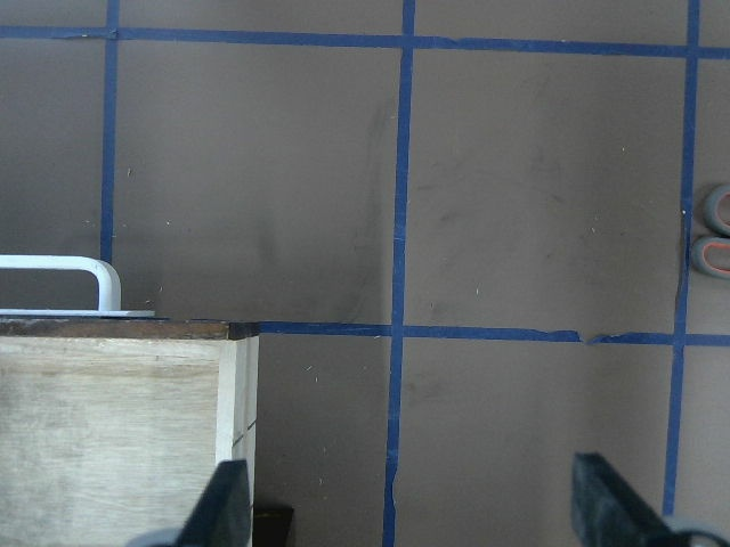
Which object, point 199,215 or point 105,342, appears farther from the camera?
point 199,215

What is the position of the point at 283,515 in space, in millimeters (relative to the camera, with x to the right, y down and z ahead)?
(-69, 202, 444)

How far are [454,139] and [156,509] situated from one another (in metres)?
0.344

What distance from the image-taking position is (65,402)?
1.079 feet

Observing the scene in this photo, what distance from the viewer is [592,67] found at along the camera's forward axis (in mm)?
434

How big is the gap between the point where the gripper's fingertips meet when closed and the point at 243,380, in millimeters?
165

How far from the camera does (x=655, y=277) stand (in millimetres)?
442

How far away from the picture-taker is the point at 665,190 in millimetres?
439

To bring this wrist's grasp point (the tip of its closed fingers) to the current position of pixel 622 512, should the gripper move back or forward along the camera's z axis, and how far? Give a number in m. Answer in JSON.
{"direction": "back", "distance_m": 0.044}

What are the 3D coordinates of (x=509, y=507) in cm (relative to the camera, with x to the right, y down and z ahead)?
(12.2, 19.8, 45.0)

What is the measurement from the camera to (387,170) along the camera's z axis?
437 mm

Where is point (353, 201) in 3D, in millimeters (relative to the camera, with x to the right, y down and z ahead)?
(-11, -61, 438)

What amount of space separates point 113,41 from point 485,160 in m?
0.319

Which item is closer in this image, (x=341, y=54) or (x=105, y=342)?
(x=105, y=342)

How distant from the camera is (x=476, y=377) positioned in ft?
1.460

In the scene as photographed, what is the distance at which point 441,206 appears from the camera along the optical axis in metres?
0.439

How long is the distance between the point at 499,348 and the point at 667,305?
146 millimetres

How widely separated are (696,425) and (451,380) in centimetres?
21.3

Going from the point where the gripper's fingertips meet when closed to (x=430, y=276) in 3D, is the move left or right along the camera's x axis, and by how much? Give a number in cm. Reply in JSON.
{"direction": "right", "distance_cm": 4.1}

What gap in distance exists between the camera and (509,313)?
17.44 inches

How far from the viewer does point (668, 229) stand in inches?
17.35

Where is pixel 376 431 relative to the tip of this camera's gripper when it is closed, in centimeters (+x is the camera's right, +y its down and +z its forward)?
(-0.3, 7.4, 28.6)

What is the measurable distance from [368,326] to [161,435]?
7.17 inches
